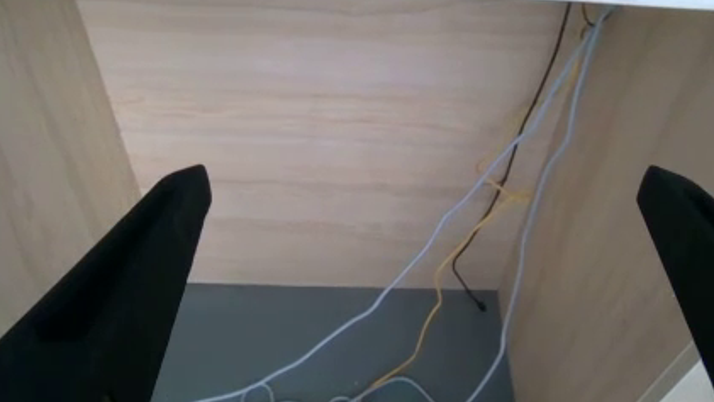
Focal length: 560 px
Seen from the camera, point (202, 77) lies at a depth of 35 inches.
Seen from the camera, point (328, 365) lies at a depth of 44 inches.
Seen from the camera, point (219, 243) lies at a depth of 46 inches.
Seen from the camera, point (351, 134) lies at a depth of 38 inches.
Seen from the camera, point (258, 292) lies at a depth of 48 inches.
